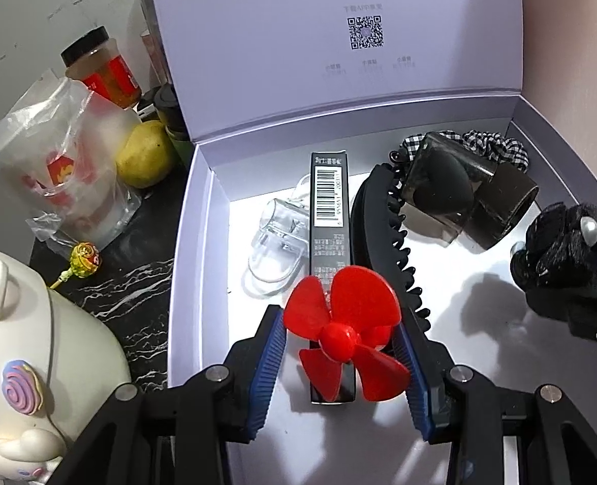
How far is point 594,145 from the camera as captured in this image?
126 mm

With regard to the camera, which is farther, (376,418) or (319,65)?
(319,65)

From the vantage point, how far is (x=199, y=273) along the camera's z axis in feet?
0.49

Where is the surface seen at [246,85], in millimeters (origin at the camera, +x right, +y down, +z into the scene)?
(-32, -88, 158)

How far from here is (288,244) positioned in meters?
0.18

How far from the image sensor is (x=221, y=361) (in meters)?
0.14

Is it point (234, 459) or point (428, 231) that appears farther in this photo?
point (428, 231)

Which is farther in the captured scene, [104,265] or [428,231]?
[104,265]

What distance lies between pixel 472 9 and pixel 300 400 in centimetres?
23.9

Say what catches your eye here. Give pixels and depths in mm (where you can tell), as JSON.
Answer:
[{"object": "small red fan", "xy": [345, 332], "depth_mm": 97}, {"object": "clear clip", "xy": [276, 245]}, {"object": "lollipop", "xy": [83, 255], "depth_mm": 200}, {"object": "bow clip", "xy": [561, 245], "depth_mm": 82}, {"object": "jar", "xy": [103, 67], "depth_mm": 249}, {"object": "bagged cup", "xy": [63, 159]}]

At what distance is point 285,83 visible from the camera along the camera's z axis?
159 millimetres

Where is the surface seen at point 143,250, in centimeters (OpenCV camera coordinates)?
(-12.0, 0.7, 22.0)

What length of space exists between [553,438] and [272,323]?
0.303 feet

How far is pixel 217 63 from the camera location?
0.489 ft

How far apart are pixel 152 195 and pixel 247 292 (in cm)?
14.4

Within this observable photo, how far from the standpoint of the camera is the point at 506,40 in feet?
0.44

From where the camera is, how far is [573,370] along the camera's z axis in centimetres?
10.9

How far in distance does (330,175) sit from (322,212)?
20 millimetres
